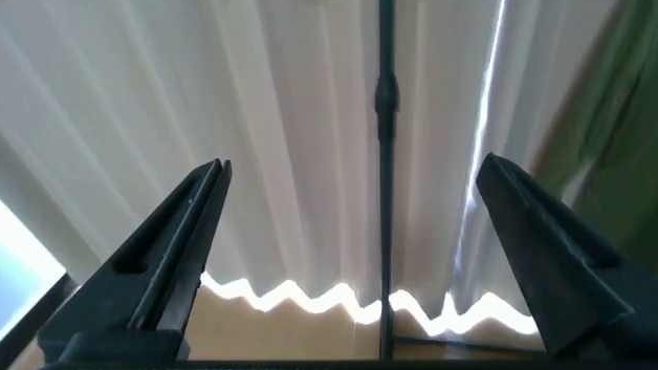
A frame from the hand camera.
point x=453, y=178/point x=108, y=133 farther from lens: Point x=108, y=133.
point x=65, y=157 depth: 0.982 metres.
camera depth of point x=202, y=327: 1.146 metres.
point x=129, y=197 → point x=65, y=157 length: 0.206 metres.
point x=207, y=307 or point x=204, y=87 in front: Point x=204, y=87.
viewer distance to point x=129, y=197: 1.035 metres.
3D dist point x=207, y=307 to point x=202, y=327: 0.073 metres.
